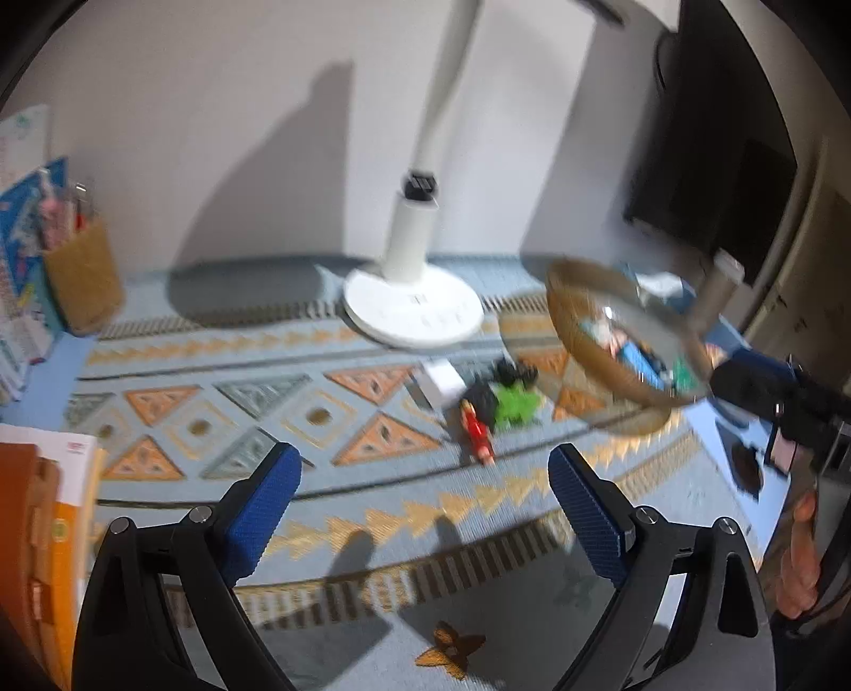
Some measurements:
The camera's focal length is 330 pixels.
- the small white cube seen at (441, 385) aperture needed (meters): 0.033
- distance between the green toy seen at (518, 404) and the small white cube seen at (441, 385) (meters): 0.073
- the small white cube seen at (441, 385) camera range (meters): 0.259
